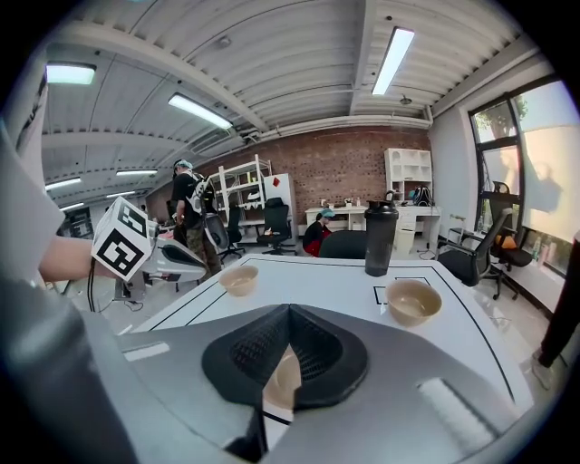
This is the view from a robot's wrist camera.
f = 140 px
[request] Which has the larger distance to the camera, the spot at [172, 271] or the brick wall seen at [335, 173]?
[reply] The brick wall seen at [335, 173] is the more distant one.
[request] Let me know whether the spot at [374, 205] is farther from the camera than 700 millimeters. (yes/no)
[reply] No
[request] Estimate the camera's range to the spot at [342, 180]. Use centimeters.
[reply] Approximately 283.5 centimeters.
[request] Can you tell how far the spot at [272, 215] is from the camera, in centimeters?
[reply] 254.7 centimeters from the camera.
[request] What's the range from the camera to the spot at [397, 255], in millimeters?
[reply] Depth: 1967 millimeters.
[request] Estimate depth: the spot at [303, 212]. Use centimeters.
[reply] That's 328.1 centimeters.
